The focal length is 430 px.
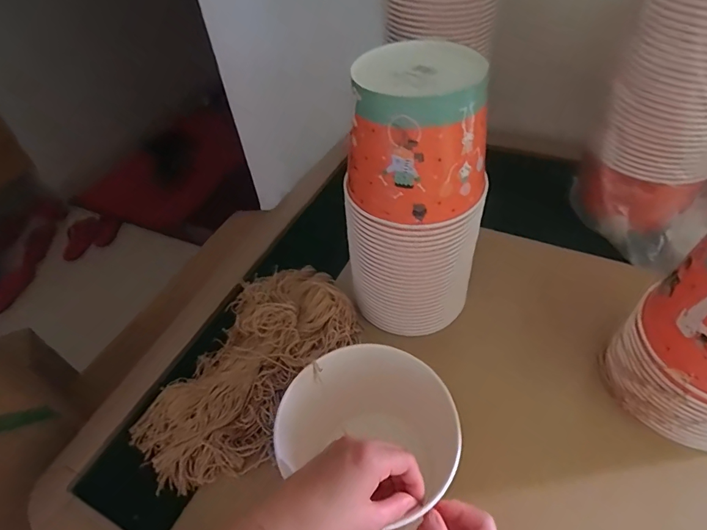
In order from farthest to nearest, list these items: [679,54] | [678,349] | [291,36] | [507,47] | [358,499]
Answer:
[291,36]
[507,47]
[679,54]
[678,349]
[358,499]

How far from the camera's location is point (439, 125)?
38.6cm

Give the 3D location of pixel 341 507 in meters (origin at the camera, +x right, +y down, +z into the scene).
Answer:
(-0.008, 0.168, 0.299)

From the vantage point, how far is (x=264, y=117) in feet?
4.322

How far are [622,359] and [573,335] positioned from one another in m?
0.304

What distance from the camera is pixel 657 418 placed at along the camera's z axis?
47.1 centimetres

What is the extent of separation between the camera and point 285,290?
593mm

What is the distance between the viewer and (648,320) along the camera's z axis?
462 mm

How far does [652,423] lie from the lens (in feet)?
1.572

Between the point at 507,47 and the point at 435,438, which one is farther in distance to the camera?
the point at 507,47

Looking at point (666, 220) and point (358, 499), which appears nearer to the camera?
point (358, 499)

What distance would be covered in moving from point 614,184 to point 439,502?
494 millimetres

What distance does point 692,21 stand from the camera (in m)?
0.453

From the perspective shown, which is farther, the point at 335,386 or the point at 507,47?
the point at 507,47

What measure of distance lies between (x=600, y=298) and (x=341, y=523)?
25.88 inches

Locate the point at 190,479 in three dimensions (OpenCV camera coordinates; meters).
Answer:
(-0.186, 0.245, 0.494)

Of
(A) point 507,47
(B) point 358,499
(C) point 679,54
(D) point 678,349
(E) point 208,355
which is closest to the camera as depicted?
(B) point 358,499

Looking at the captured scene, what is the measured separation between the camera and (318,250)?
1214 mm

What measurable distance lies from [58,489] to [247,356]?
264 millimetres

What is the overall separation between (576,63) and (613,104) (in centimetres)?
22.9

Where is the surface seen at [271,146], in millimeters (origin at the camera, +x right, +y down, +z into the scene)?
(-262, -380, 1381)

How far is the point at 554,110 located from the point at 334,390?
0.652m

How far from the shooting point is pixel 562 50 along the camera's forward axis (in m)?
0.730
